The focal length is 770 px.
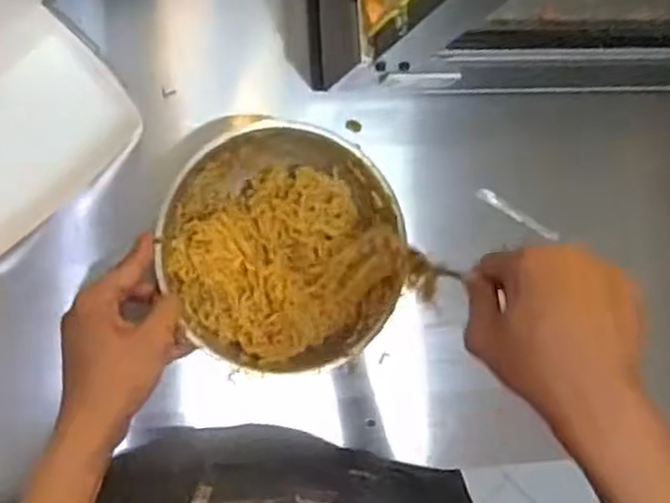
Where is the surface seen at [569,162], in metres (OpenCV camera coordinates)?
(0.408, -0.155, 1.419)

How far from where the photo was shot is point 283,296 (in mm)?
596

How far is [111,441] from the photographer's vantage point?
466 millimetres

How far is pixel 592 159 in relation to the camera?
4.529 ft

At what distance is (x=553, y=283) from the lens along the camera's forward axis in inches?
17.03

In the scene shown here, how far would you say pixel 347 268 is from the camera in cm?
60.3

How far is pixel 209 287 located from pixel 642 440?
325 mm

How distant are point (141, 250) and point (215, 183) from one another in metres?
0.103

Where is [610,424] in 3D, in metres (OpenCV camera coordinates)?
(0.143, 0.092, 0.420)

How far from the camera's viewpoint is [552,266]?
43.4 cm

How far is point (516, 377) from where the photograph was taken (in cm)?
44.2

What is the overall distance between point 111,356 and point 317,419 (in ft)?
2.619

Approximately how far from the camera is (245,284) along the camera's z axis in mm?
599

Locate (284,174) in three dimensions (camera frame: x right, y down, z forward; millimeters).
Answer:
(-46, -63, 642)

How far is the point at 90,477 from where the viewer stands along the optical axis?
0.451m
